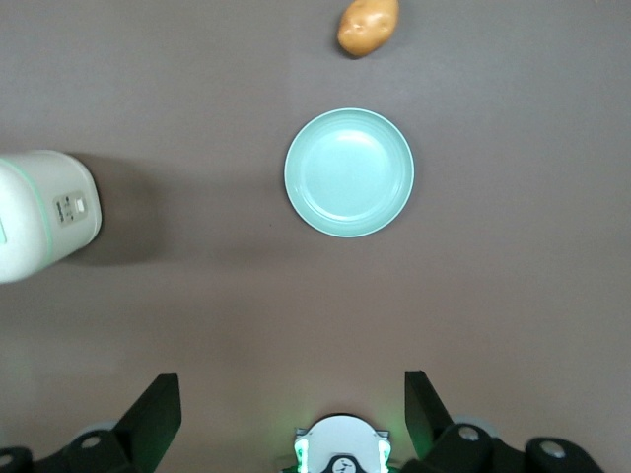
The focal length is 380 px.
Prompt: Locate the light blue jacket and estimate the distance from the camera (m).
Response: no light blue jacket in view

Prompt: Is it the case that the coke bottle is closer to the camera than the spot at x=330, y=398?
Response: no coke bottle in this image

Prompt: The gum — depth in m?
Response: not in frame

Prompt: How far into the scene is the cooker, counting from the camera in m?
Response: 0.482

